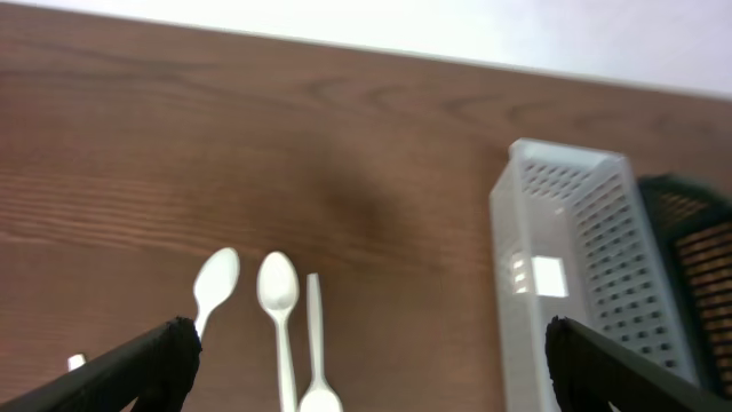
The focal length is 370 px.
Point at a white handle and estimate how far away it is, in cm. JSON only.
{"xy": [313, 285], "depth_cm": 37.8}
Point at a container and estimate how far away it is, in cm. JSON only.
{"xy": [575, 252], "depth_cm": 42.8}
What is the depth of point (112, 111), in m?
0.449
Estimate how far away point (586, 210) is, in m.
0.421
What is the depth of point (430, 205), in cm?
44.3
